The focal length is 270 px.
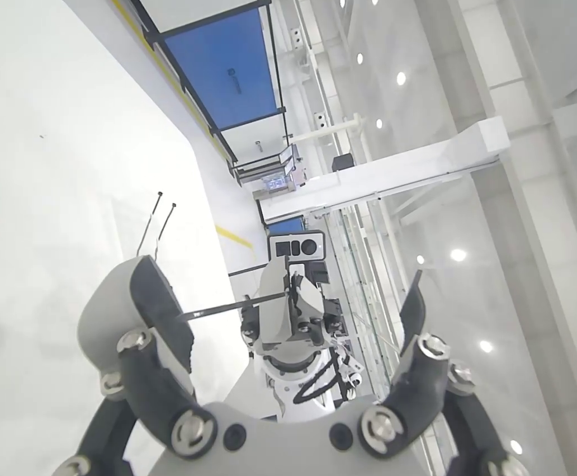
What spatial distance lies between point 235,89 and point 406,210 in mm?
3409

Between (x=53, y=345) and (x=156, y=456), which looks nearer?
(x=53, y=345)

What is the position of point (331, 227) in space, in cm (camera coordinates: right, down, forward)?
(88.8, -20.5, 523.7)

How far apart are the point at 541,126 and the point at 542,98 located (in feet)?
0.86

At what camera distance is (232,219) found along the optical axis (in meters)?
3.11

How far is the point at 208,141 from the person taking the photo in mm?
2795

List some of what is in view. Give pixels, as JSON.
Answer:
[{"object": "zip tie", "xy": [220, 310]}]

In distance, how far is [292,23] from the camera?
4.92m

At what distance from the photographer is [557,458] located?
242.2cm

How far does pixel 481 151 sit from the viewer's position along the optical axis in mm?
2632

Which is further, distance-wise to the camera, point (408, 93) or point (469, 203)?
point (408, 93)

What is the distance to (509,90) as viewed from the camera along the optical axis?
104.07 inches

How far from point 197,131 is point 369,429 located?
9.174 feet

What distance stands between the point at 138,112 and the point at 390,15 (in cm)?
490.0

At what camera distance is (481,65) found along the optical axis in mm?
2703

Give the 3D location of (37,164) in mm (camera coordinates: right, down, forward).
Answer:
(-218, -64, 221)

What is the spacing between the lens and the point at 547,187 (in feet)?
8.01

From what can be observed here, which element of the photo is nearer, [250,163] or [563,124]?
[563,124]
